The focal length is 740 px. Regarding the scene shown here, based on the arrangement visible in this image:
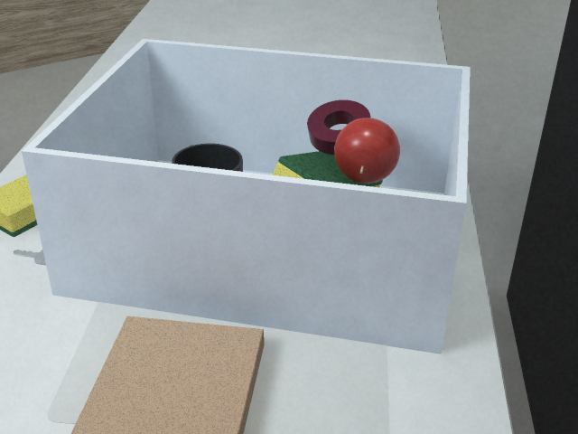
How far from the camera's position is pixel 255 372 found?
66.4cm

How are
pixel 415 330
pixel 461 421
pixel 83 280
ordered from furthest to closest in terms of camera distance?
1. pixel 83 280
2. pixel 415 330
3. pixel 461 421

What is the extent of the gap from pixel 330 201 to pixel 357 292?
0.100 metres

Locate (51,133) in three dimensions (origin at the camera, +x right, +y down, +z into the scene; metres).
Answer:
(-0.228, -0.080, 0.712)

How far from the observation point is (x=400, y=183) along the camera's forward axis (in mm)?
949

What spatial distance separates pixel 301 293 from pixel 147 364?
6.10 inches

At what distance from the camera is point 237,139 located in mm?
965

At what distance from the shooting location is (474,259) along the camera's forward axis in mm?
832

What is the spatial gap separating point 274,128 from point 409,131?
6.72 inches

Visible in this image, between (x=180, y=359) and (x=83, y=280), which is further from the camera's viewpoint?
(x=83, y=280)

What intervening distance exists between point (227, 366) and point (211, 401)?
0.139ft

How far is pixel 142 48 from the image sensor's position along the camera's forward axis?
0.905 meters

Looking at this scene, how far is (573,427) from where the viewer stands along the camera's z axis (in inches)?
56.22

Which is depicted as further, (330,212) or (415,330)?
(415,330)

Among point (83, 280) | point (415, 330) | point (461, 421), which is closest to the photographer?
point (461, 421)

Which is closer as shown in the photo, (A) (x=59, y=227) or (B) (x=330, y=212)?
(B) (x=330, y=212)

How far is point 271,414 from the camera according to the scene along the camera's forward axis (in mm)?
642

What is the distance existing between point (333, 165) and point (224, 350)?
0.232m

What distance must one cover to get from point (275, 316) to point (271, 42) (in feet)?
2.594

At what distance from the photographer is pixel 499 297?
211.0cm

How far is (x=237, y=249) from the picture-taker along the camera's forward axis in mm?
689

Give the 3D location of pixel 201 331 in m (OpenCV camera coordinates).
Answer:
(-0.082, 0.107, 0.696)

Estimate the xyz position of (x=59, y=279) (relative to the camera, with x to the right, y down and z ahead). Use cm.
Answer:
(-23.5, 6.4, 76.0)
